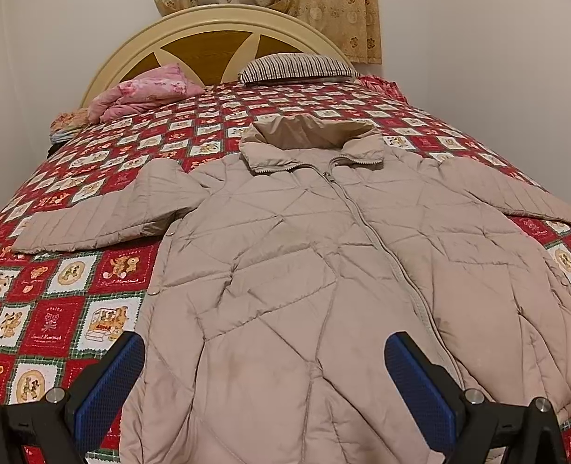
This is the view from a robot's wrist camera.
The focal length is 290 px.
**What's the distance between the spot at <200, 18> and the pink pillow located at <149, 94>?**
about 66.7cm

**Which has more distance from the camera: the cream headboard located at <215, 22> or the spot at <457, 274>?**
the cream headboard located at <215, 22>

**Is a red checked bear-print cover visible? True or false?**
true

**Estimate depth: the striped pillow.**
about 134.1cm

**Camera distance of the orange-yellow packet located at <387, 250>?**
orange-yellow packet not visible

**what is distance of the spot at <100, 146> to the camera**
about 83.7cm

